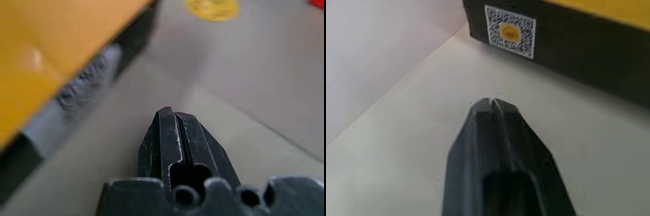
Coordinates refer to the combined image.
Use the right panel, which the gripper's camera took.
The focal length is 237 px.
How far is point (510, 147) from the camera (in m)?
0.06
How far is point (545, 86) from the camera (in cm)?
11.8
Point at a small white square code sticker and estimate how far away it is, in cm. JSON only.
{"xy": [510, 32], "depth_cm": 11.2}
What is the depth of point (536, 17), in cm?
9.7
